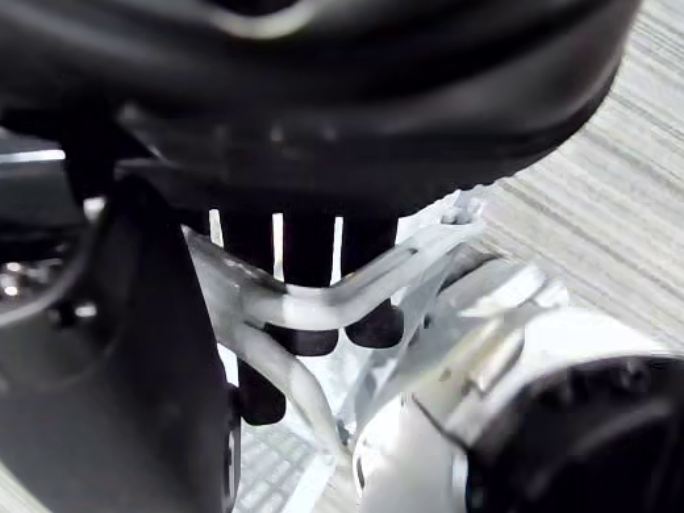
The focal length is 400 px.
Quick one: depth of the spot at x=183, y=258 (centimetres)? Approx. 6.0 cm
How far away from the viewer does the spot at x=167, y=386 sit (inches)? Approx. 2.2 in
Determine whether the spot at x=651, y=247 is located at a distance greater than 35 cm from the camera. Yes
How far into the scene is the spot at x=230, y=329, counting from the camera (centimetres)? Approx. 9.0 cm
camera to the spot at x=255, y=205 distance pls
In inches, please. Approx. 2.6 in
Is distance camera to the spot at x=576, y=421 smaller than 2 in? No
